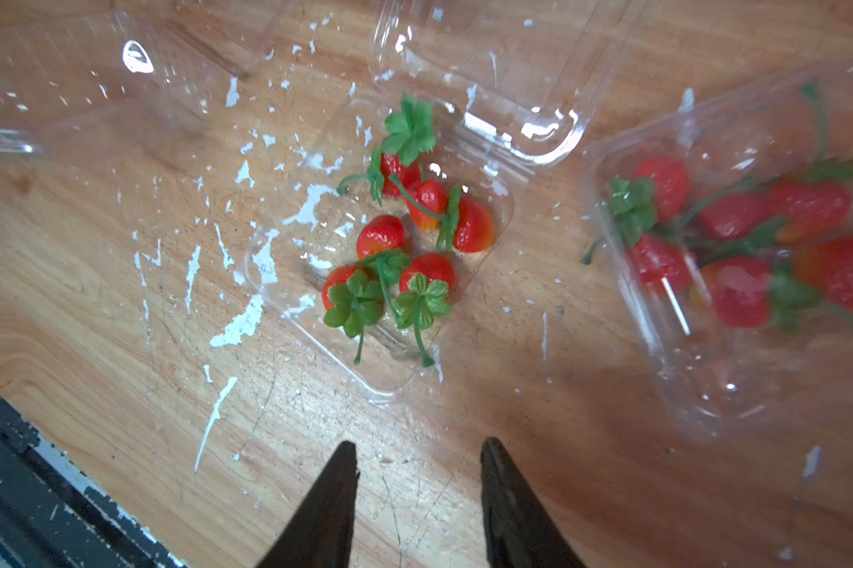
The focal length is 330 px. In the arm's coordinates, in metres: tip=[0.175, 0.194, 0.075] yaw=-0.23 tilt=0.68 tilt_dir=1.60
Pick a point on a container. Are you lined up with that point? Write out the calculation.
Container: pixel (736, 377)
Going straight down, the gripper lands at: (449, 412)
Gap right in the picture ≈ 0.121 m
Gap up in the picture ≈ 0.019 m
Picture right, in the arm's axes = (cos(yaw), sin(yaw)) = (cos(-0.23), sin(-0.23)) = (0.974, -0.228)
Picture up, in the arm's axes = (-sin(yaw), cos(yaw)) = (0.228, 0.974)
Move = gap right × picture right + gap up × picture up = 0.121 × (0.974, -0.228) + 0.019 × (0.228, 0.974) = (0.122, -0.009) m
New position = tip + move = (0.175, 0.194) + (0.122, -0.009) = (0.297, 0.185) m
Length of the move = √(0.122² + (-0.009)²) = 0.122 m
Lined up (within 0.02 m)? 0.122 ≥ 0.02, so no
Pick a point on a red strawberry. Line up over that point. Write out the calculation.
Red strawberry: pixel (383, 231)
Going straight down, the gripper lands at: (449, 412)
Gap right in the picture ≈ -0.030 m
Gap up in the picture ≈ 0.080 m
Picture right, in the arm's axes = (cos(yaw), sin(yaw)) = (cos(-0.23), sin(-0.23)) = (0.974, -0.228)
Picture up, in the arm's axes = (-sin(yaw), cos(yaw)) = (0.228, 0.974)
Move = gap right × picture right + gap up × picture up = -0.030 × (0.974, -0.228) + 0.080 × (0.228, 0.974) = (-0.011, 0.085) m
New position = tip + move = (0.175, 0.194) + (-0.011, 0.085) = (0.164, 0.279) m
Length of the move = √((-0.011)² + 0.085²) = 0.086 m
Lined up already (within 0.02 m)? 0.086 ≥ 0.02, so no
